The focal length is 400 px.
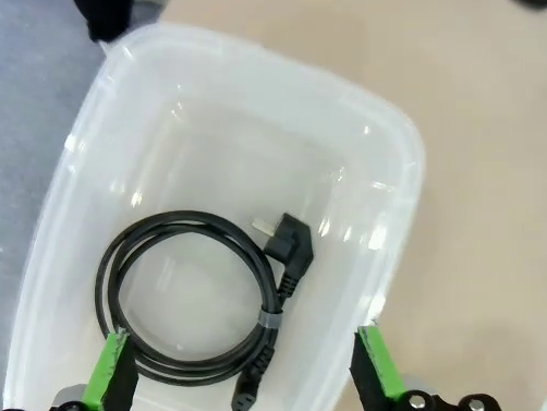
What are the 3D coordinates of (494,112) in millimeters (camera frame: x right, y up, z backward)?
(236, 101, -369)

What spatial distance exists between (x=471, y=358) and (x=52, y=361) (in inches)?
15.97

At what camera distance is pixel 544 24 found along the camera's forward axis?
37.9 cm

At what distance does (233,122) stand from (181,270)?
0.13 m

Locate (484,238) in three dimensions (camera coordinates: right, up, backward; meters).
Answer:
(0.218, -0.031, -0.366)

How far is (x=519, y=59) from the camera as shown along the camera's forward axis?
37.4 cm

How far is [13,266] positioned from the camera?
46.31 inches

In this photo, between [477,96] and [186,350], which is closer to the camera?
[186,350]

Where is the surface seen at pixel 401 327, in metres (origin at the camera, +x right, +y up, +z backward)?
(0.125, -0.116, -0.356)

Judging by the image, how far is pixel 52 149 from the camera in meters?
1.19

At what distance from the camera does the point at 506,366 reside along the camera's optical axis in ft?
1.21

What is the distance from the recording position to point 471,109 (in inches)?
14.39

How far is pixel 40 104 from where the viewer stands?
118.5cm

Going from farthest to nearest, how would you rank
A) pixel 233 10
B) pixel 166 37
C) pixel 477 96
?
1. pixel 477 96
2. pixel 233 10
3. pixel 166 37

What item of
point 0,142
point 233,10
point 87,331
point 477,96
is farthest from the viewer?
point 0,142

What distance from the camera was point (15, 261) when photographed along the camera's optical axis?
1.18m

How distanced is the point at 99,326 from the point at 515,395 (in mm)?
466

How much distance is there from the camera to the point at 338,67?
13.83 inches

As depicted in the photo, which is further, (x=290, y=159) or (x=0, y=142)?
(x=0, y=142)

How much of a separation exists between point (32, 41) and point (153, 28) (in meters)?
1.35

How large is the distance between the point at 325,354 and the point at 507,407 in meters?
0.31

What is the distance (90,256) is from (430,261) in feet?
1.01

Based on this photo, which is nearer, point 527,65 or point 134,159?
point 134,159
